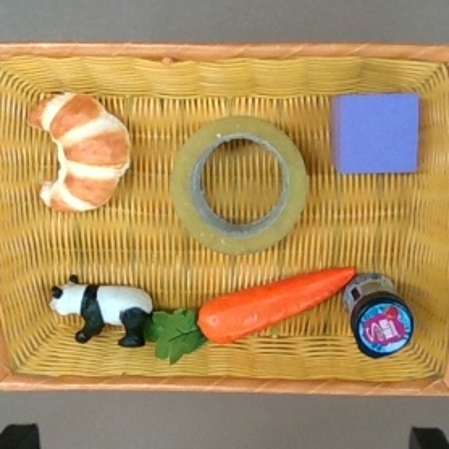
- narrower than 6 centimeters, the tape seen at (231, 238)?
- no
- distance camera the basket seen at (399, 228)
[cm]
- The basket seen at (399, 228) sits about 55 centimeters away.
